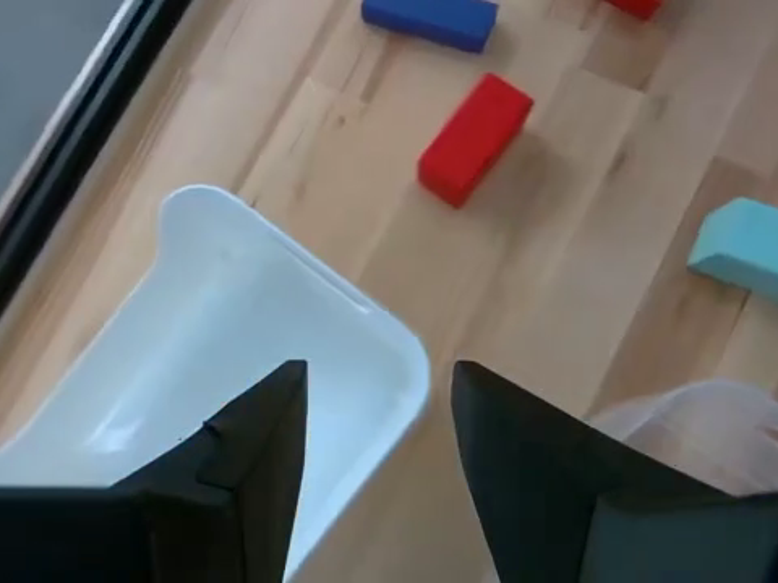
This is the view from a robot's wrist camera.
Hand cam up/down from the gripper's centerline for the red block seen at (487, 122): up
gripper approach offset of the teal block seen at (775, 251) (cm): 13.2
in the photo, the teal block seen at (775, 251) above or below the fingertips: above
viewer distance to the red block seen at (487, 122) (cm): 26.5
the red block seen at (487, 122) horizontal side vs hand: right
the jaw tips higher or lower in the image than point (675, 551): higher
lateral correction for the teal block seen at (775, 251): right
